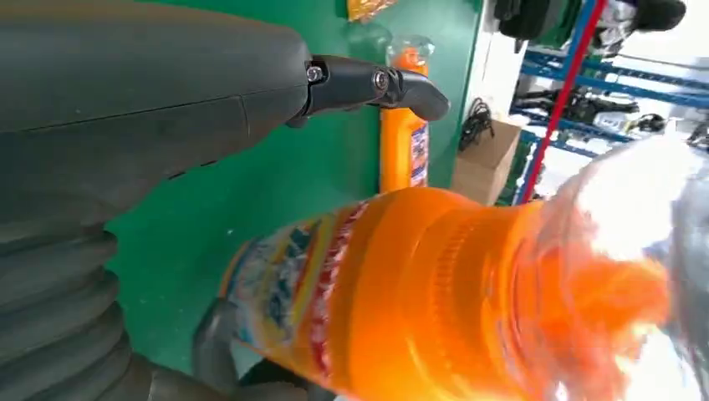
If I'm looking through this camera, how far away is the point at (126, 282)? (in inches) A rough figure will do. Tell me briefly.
Depth: 11 inches.
